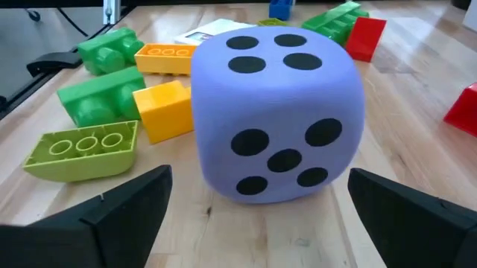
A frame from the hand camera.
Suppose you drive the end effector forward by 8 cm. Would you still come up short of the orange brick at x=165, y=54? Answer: Yes
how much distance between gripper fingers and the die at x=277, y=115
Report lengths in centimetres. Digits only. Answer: 3.1
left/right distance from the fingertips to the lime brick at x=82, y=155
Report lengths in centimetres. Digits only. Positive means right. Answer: -11.2
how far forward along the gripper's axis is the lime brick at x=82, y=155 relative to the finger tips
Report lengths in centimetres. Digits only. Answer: 4.5
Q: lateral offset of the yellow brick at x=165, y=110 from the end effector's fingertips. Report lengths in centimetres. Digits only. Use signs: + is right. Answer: -6.2
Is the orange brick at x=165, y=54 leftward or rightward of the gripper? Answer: left
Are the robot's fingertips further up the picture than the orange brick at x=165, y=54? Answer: No
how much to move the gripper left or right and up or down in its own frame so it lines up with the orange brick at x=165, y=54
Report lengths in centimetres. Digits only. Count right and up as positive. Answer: -8.8, 4.5
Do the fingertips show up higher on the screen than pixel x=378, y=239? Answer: Yes
